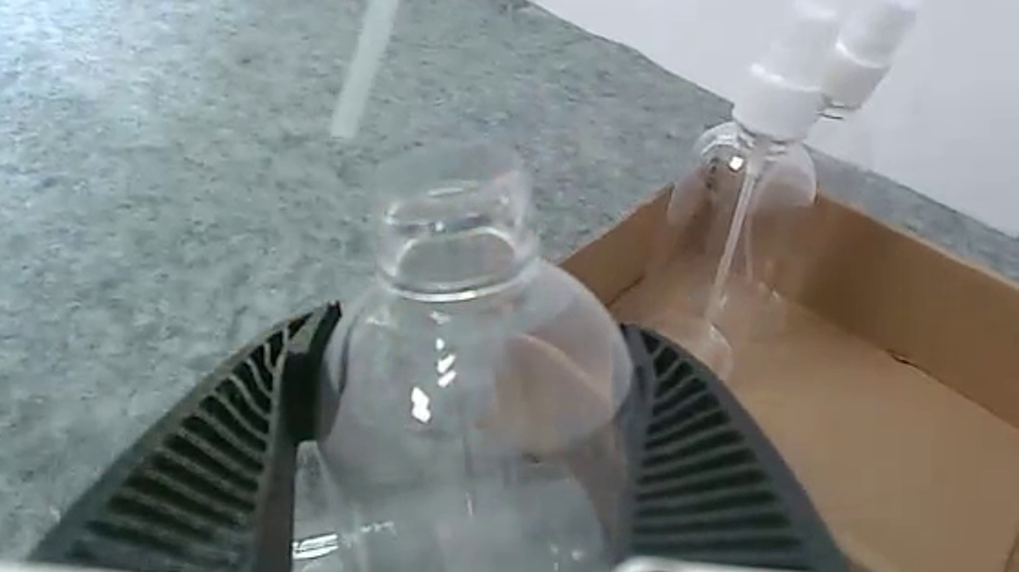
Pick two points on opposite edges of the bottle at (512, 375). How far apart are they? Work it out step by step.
True span: about 4.2 cm
Endpoints: (324, 375), (632, 375)
Apparent span = 632 - 324 = 308 px
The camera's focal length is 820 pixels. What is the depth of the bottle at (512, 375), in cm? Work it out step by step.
Depth = focal length * true span / apparent span = 820 * 4.2 / 308 = 11.2 cm
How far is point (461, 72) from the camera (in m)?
0.500
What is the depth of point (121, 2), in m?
0.517
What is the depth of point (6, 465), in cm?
24.8
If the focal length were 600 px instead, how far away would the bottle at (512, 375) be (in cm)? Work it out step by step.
Depth = focal length * true span / apparent span = 600 * 4.2 / 308 = 8.2 cm
